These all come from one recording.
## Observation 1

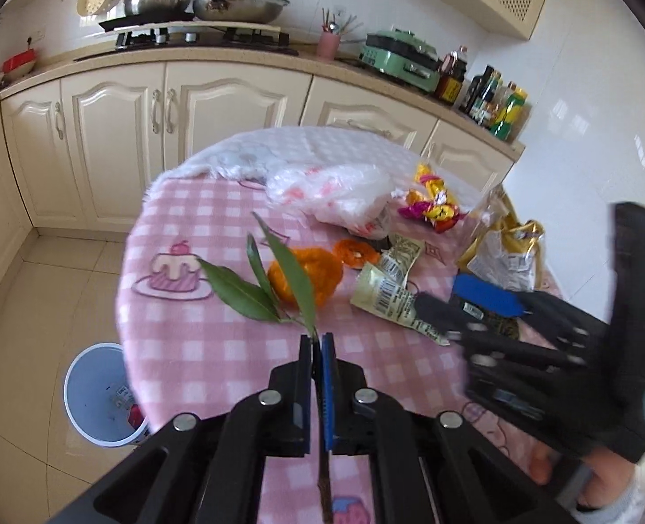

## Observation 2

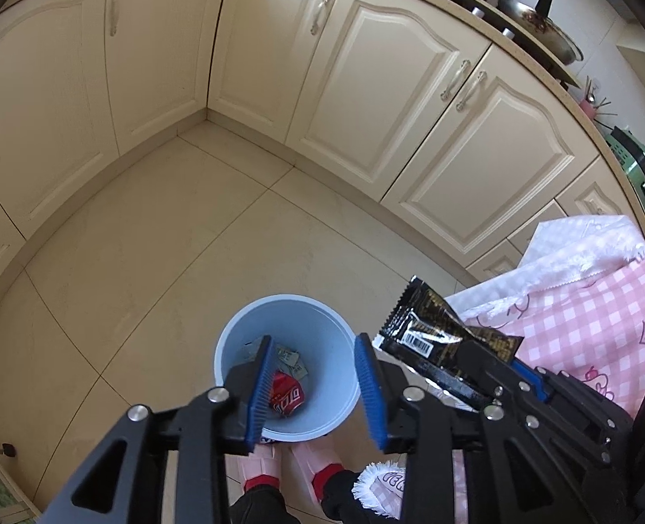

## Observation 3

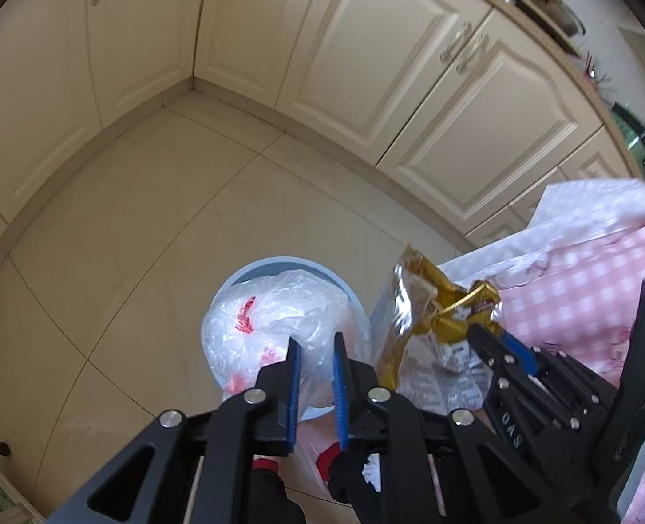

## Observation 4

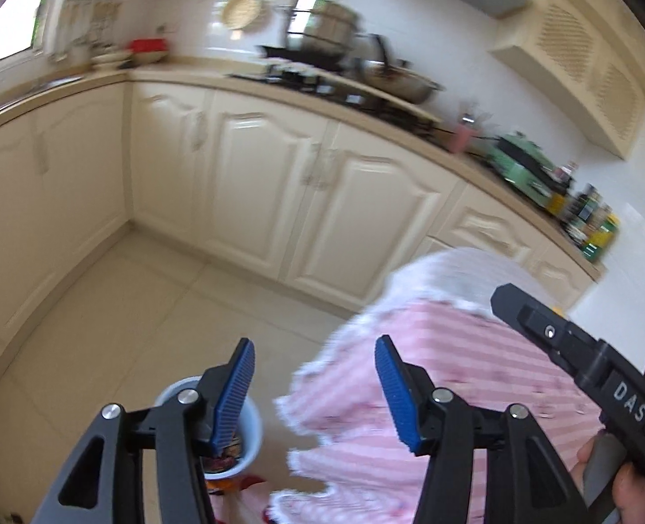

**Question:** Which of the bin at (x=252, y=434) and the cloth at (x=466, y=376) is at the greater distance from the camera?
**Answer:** the bin

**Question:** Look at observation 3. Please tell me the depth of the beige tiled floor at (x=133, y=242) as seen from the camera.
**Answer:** 57.7 centimeters

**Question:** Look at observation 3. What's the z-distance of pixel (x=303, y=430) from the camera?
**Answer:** 50.1 centimeters

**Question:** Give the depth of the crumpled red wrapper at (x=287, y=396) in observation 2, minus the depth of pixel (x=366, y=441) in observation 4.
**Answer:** 31.2 centimeters

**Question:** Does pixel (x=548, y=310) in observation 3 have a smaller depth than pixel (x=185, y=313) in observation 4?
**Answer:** yes

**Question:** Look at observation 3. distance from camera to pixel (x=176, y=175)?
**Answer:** 70.1 centimeters

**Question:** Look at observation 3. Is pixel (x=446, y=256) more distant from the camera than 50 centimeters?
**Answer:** yes

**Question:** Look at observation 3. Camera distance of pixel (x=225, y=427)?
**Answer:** 6.2 centimeters

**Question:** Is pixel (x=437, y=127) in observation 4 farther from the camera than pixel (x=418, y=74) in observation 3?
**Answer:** yes

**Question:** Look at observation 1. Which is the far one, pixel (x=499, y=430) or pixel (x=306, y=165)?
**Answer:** pixel (x=306, y=165)

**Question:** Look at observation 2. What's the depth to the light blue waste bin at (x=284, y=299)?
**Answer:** 45.3 centimeters

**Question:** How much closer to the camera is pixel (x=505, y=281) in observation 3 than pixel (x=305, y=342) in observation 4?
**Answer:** 75.7 centimeters

